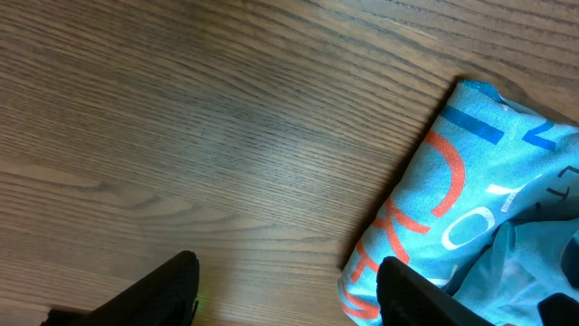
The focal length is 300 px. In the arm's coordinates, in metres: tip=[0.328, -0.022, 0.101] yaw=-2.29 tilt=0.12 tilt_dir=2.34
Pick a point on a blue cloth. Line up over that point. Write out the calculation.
Blue cloth: at (475, 222)
Going straight down, the gripper lands at: (291, 122)
Gap right in the image ~ 0.120 m
Gap up in the image ~ -0.053 m
Image right, in the arm's axes = (cos(yaw), sin(yaw)) = (cos(-2.29), sin(-2.29)) = (-0.659, -0.752)
Image up, in the arm's axes = (-sin(yaw), cos(yaw)) = (0.752, -0.659)
Move = gap right * image right + gap up * image up = 0.120 * (-0.659, -0.752) + (-0.053) * (0.752, -0.659) = (-0.119, -0.055) m
Goal = tip + move = (0.328, -0.022) + (-0.119, -0.055) = (0.209, -0.077) m
Distance to move = sqrt((-0.119)**2 + (-0.055)**2) = 0.131 m
Lined up before the move (within 0.02 m)? 0.131 >= 0.02, so no
